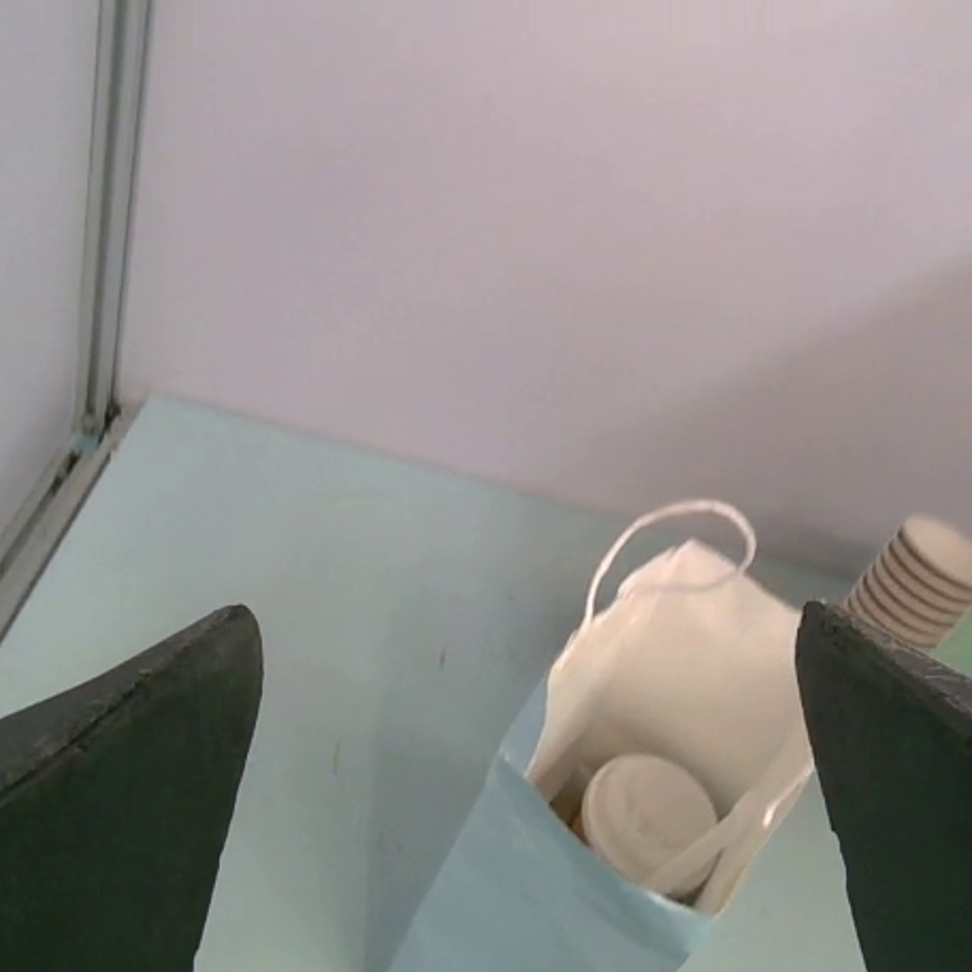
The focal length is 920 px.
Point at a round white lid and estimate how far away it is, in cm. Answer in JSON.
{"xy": [649, 808], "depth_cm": 55.8}
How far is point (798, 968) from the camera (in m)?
0.66
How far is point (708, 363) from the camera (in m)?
0.92
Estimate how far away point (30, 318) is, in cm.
70.6
